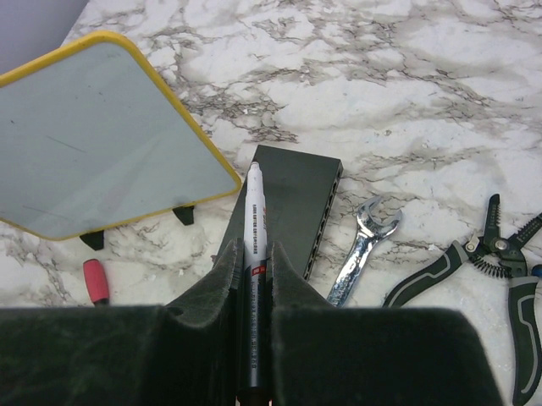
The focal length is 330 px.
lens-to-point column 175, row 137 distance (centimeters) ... 30
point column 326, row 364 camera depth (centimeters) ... 3
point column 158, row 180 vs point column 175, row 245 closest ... point column 158, row 180
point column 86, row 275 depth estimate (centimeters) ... 42
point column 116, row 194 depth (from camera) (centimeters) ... 37
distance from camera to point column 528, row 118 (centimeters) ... 33
